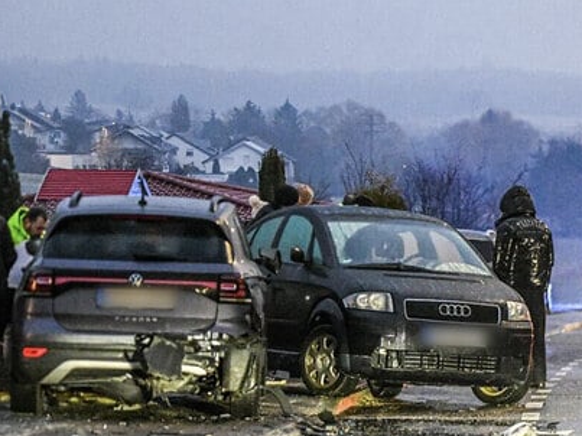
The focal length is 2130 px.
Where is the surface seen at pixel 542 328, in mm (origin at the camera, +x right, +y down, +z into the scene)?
(2422, 1063, 20469)

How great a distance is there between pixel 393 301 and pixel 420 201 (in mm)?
43537

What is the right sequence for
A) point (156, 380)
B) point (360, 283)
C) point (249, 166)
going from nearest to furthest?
1. point (156, 380)
2. point (360, 283)
3. point (249, 166)

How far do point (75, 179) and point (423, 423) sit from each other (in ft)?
119

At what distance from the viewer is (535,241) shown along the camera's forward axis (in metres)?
19.9

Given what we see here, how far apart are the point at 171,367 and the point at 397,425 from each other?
1935 millimetres

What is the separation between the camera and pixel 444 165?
63.6 meters

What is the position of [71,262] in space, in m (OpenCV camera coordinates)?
(-1.54, 0.31, 15.17)

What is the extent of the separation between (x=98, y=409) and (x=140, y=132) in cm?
6314

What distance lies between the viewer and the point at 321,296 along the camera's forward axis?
58.6ft

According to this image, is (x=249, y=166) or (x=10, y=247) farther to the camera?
(x=249, y=166)

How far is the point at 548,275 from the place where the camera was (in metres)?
19.9

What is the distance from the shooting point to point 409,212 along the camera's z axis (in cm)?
1977

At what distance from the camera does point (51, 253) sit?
50.5 feet

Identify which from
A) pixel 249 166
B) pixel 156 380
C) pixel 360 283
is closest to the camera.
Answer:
pixel 156 380

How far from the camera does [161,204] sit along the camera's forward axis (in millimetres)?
15753

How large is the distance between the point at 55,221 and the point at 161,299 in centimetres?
112

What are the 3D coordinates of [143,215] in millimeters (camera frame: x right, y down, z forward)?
(-1058, -14, 15474)

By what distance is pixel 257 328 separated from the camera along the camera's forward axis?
15.4 meters

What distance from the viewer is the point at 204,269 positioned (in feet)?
49.7

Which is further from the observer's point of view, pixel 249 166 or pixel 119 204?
pixel 249 166

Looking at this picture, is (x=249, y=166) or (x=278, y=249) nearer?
(x=278, y=249)

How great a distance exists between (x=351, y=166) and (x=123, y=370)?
48.6m
